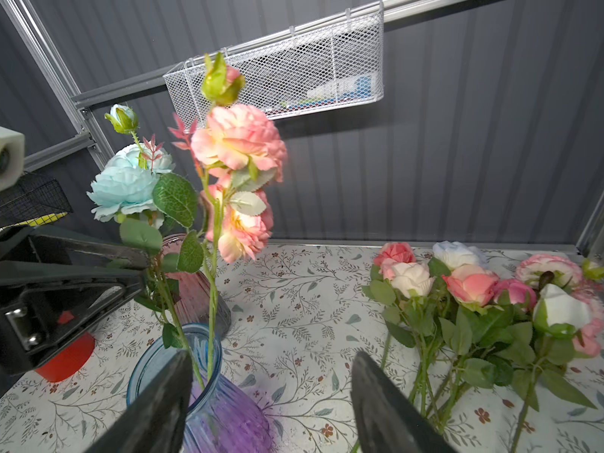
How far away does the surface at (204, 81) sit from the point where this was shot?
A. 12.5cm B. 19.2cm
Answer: B.
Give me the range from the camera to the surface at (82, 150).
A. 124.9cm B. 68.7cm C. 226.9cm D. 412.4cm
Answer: B.
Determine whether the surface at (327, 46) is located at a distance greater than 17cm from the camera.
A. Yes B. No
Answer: A.
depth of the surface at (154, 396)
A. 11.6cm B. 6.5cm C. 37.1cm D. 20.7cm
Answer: B.
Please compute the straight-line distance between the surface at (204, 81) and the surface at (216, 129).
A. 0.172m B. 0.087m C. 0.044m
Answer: C.
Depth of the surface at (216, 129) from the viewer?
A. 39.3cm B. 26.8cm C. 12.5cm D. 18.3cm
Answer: D.
